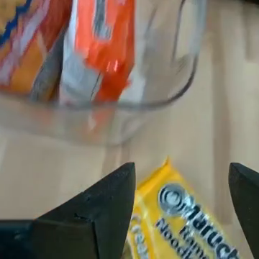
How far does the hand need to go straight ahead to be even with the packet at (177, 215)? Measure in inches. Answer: 1.6in
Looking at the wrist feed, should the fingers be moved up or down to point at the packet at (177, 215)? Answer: Down
